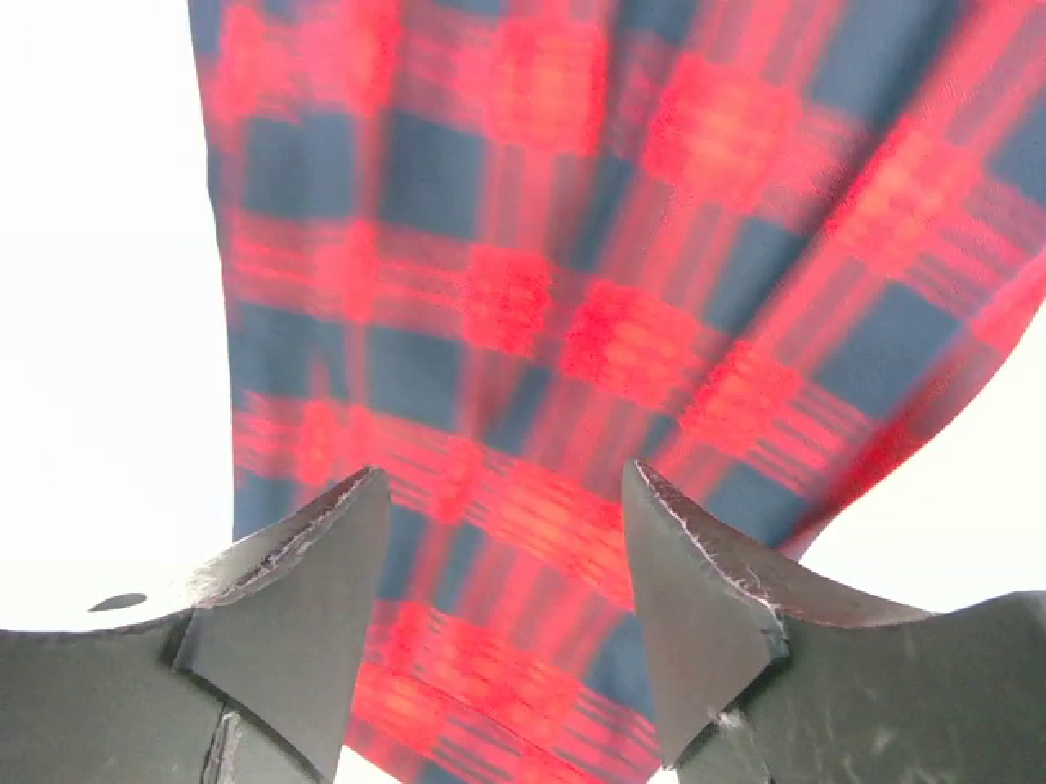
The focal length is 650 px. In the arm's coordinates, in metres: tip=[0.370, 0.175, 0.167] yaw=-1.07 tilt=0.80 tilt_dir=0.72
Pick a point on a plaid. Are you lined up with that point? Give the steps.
Plaid: at (543, 244)
Where the gripper would land if lowered vertically: (581, 413)
Offset right in the image: about -0.014 m
Offset up in the image: about 0.069 m
Image right, in the arm's axes = (cos(yaw), sin(yaw)) = (cos(-1.07), sin(-1.07)) = (0.480, -0.877)
Image up, in the arm's axes = (-sin(yaw), cos(yaw)) = (0.877, 0.480)
Move = offset right * image right + offset up * image up = -0.014 * (0.480, -0.877) + 0.069 * (0.877, 0.480) = (0.054, 0.045) m
Goal = tip + move = (0.370, 0.175) + (0.054, 0.045) = (0.424, 0.220) m
Distance to move = sqrt(0.054^2 + 0.045^2) = 0.070 m
Lined up (within 0.02 m)? 0.070 >= 0.02, so no
